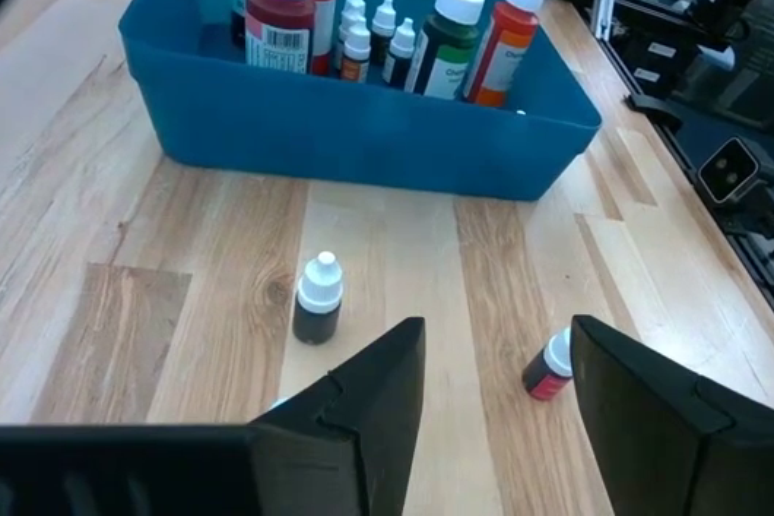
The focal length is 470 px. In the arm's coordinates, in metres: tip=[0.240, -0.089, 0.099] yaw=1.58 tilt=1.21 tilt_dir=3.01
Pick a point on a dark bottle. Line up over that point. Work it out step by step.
Dark bottle: at (317, 298)
Spot straight below the gripper: (394, 508)
Gap right in the image ≈ -0.046 m
Gap up in the image ≈ 0.062 m
Image right, in the arm's axes = (cos(yaw), sin(yaw)) = (cos(1.58), sin(1.58)) = (-0.009, 1.000)
Image up, in the arm's axes = (-sin(yaw), cos(yaw)) = (-1.000, -0.009)
Move = gap right × image right + gap up × image up = -0.046 × (-0.009, 1.000) + 0.062 × (-1.000, -0.009) = (-0.062, -0.047) m
Target = tip + move = (0.240, -0.089) + (-0.062, -0.047) = (0.178, -0.136) m
Length of the move = √((-0.062)² + (-0.047)²) = 0.078 m
Lined up to begin with (within 0.02 m)? 0.078 ≥ 0.02, so no
